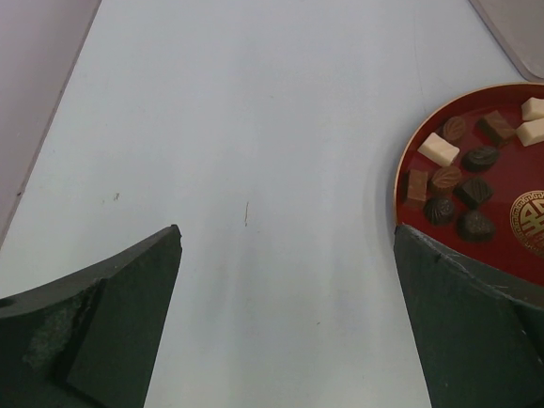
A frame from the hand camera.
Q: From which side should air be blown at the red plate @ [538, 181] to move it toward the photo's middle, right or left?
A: right
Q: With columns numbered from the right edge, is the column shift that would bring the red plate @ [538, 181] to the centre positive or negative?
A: positive
